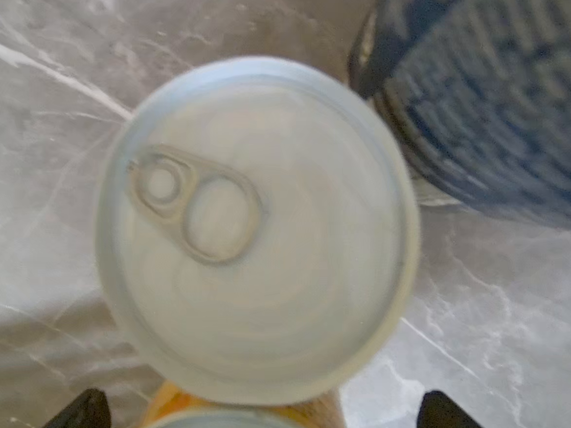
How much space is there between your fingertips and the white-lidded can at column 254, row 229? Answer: 5.2 centimeters
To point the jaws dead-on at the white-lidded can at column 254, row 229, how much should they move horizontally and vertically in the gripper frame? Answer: left by 0.1 centimeters / up by 5.2 centimeters
